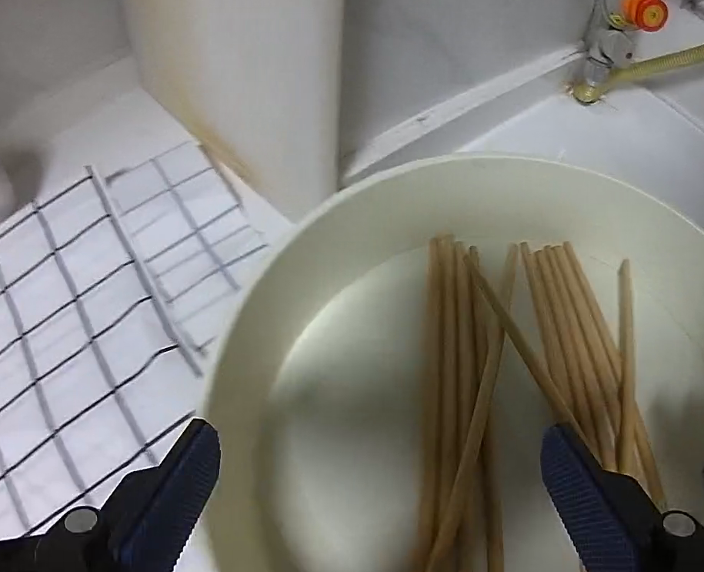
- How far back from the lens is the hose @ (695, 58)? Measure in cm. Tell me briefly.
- Depth: 27.6 centimeters.
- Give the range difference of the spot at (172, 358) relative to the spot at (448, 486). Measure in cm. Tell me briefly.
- Approximately 5.3 centimeters.
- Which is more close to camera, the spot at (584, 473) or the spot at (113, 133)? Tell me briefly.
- Pretty sure it's the spot at (584, 473).
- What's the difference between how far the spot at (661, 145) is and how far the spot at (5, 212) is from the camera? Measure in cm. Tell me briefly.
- Around 8.6 centimeters, I think.
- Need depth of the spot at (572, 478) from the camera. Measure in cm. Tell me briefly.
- Approximately 8.6 centimeters.
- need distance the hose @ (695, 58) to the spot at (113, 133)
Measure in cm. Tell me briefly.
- Around 50.2 centimeters.
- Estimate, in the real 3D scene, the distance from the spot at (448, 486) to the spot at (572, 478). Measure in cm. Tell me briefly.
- Estimated: 11.6 centimeters.
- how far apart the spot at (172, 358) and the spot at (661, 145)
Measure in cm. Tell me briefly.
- approx 45.4 centimeters
